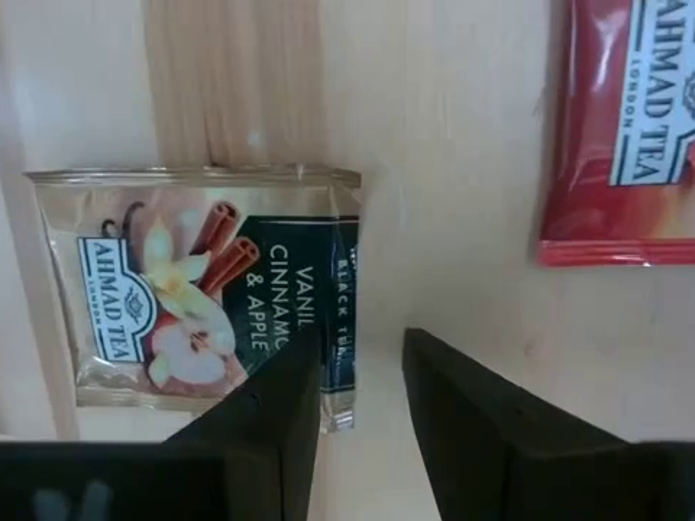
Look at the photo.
[request] Estimate the camera's range to the red sachet @ [665, 130].
Options: 5 inches | 3 inches
[reply] 3 inches
[request] Along the viewing direction, how far away is the pale beige sachet @ [201, 294]?
Options: 6 inches | 4 inches | 9 inches
[reply] 4 inches
[request] How far does the point at [204, 379] lie from the point of view of this shot?
Options: 5 inches | 7 inches
[reply] 5 inches
[request] Length of the straight line joining the pale beige sachet @ [201, 294] and the red sachet @ [665, 130]?
Options: 4 inches | 3 inches
[reply] 4 inches
[request] I'd like the distance from the camera to the point at [183, 123].
Options: 2 inches | 4 inches | 7 inches | 13 inches
[reply] 4 inches
